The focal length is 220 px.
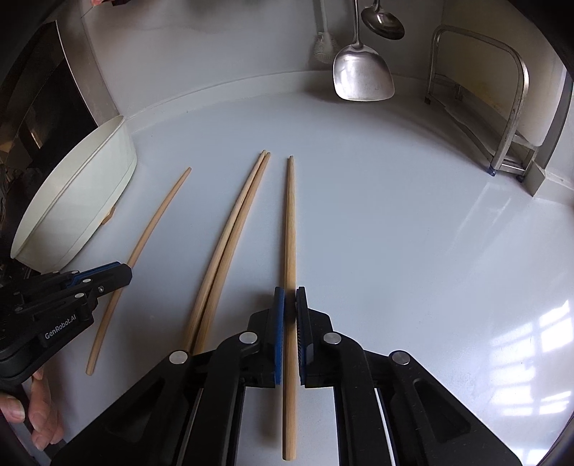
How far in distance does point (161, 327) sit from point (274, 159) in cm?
18.2

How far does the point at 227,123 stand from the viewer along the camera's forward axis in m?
0.284

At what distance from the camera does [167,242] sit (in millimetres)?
170

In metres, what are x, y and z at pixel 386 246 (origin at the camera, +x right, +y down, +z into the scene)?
(0.068, 0.002, 0.143)

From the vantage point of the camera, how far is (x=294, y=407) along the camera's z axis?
9.3cm

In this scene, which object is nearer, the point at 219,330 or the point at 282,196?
the point at 219,330

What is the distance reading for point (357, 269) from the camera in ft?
0.449

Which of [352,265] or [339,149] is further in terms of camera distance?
[339,149]

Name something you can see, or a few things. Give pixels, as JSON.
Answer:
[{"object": "dark appliance", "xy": [35, 107]}, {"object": "white oval container", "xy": [89, 186]}]

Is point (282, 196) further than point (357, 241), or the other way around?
point (282, 196)

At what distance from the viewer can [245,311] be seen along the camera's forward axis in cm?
13.1

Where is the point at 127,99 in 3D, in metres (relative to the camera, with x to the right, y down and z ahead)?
(-0.367, -0.330, 0.318)

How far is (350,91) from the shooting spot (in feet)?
0.838

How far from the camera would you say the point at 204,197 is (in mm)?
194

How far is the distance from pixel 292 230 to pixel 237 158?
12.0 centimetres

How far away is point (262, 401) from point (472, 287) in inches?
6.16

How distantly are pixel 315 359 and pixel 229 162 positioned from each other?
21.0 centimetres

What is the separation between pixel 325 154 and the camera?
0.677 feet
